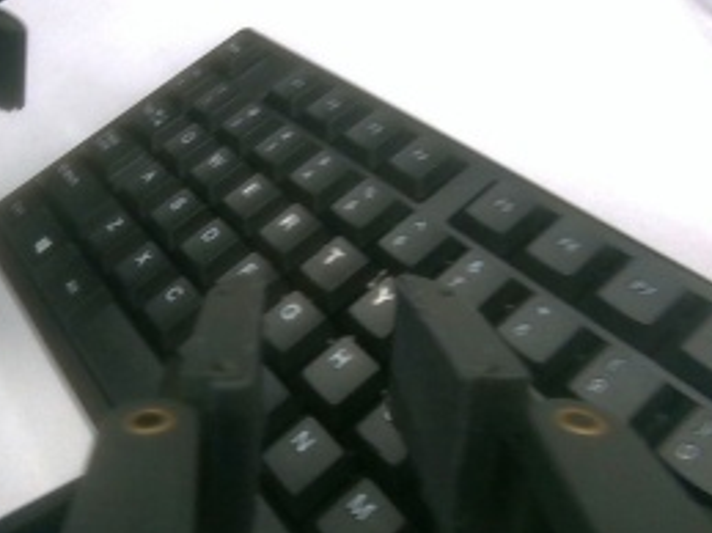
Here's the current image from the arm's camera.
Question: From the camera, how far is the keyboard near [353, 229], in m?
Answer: 0.163 m

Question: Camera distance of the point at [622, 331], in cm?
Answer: 13.7 cm

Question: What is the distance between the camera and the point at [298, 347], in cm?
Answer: 14.4 cm

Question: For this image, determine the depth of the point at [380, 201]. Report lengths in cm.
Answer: 16.5 cm

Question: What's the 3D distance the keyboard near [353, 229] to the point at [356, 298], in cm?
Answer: 2.1 cm

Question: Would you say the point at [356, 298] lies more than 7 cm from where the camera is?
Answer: Yes

